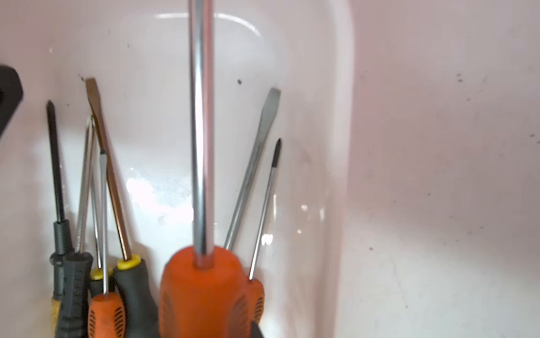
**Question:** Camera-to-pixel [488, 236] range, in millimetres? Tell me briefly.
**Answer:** Depth: 208mm.

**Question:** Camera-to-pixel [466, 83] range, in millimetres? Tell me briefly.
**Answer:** Depth: 221mm.

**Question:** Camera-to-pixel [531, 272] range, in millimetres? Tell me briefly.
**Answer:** Depth: 206mm.

